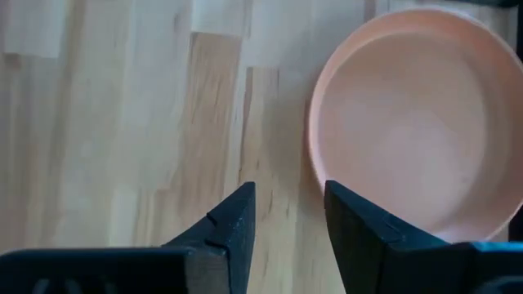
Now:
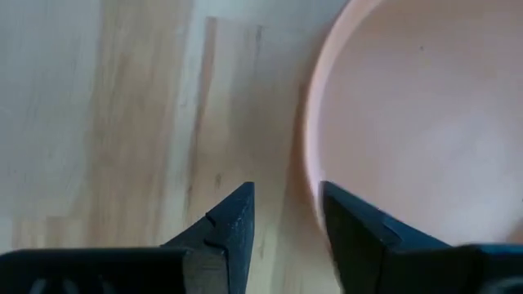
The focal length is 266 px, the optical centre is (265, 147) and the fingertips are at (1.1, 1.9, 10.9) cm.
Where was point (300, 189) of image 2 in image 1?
[309, 172]
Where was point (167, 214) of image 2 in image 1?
[226, 186]
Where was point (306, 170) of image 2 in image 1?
[312, 161]
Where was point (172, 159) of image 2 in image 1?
[229, 152]
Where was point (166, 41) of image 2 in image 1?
[224, 82]
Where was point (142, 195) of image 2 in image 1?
[211, 173]
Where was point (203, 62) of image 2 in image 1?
[245, 97]
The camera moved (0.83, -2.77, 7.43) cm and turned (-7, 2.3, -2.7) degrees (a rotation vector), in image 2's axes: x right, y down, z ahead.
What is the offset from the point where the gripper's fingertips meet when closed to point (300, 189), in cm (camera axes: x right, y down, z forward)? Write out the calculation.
Match in image 1: (309, 172)
Lens distortion: small
With the camera's turn undone = (309, 172) rotated by (7, -2.3, 2.7) degrees = (297, 141)
Shift in y = 141 - 189 = -48 px
Pixels from centre = 141 - 147 = -6 px
Depth = (focal length * move down - pixels from centre * move ahead) / shift = (266 * (-2.77) - (-6) * 7.43) / (-48) = (-736.82 - (-44.58)) / (-48) = -692.24 / (-48) = 14.4 cm
Right of the camera = (x - centre x) * depth / focal length = (300 - 265) * 14.4 / 266 = 1.9 cm
Down from the camera = (y - centre y) * depth / focal length = (189 - 147) * 14.4 / 266 = 2.3 cm
Offset = (right, down, depth) - fingertips = (1.9, 2.3, 14.4) - (1.1, 1.9, 10.9) = (0.8, 0.4, 3.5) cm
If I closed now, would that point be between the fingertips? no
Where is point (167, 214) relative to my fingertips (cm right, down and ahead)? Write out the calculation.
Match in image 1: (226, 186)
Lens distortion: small
With the camera's turn undone = (226, 186) rotated by (7, -2.3, 2.7) degrees = (214, 151)
Shift in y = 151 - 214 = -63 px
Pixels from centre = 151 - 147 = 4 px
Depth = (focal length * move down - pixels from centre * move ahead) / shift = (266 * (-2.77) - 4 * 7.43) / (-63) = (-736.82 - 29.72) / (-63) = -766.54 / (-63) = 12.2 cm
Right of the camera = (x - centre x) * depth / focal length = (167 - 265) * 12.2 / 266 = -4.5 cm
Down from the camera = (y - centre y) * depth / focal length = (214 - 147) * 12.2 / 266 = 3.1 cm
Offset = (right, down, depth) - fingertips = (-4.5, 3.1, 12.2) - (1.1, 1.9, 10.9) = (-5.6, 1.2, 1.3) cm
If I closed now, would that point be between the fingertips? no
